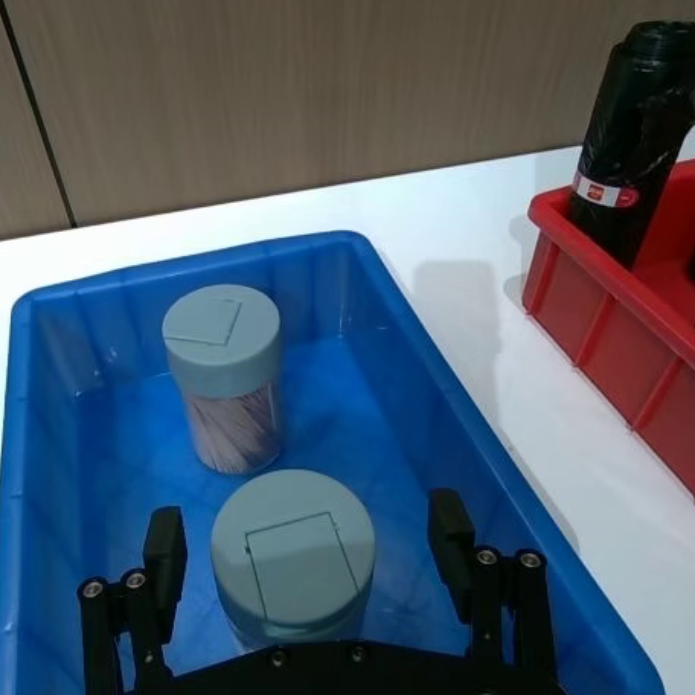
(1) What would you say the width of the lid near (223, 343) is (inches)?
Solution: Approximately 1.7 in
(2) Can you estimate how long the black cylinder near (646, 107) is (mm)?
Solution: Approximately 103 mm
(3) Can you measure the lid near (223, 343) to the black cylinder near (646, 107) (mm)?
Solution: Approximately 209 mm
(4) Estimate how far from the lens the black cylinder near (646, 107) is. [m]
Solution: Approximately 0.258 m
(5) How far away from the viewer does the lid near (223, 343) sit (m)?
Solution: Approximately 0.229 m
